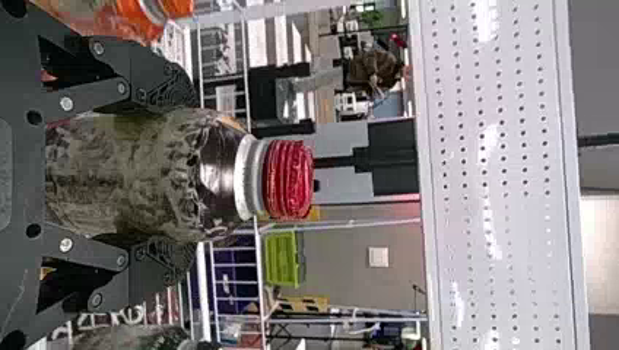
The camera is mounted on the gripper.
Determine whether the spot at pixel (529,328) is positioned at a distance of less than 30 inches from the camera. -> yes
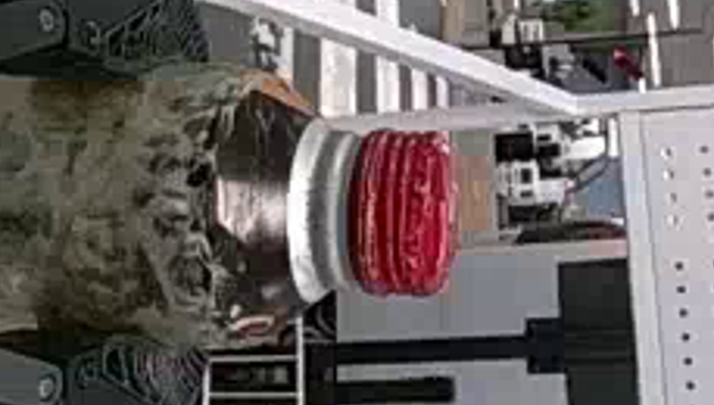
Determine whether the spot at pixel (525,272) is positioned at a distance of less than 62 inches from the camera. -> no
